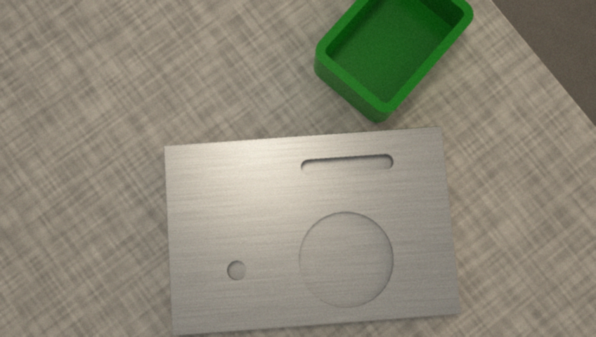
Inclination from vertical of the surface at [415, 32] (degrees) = 90
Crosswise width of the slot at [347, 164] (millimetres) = 8
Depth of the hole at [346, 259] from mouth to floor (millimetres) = 3
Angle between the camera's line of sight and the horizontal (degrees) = 83
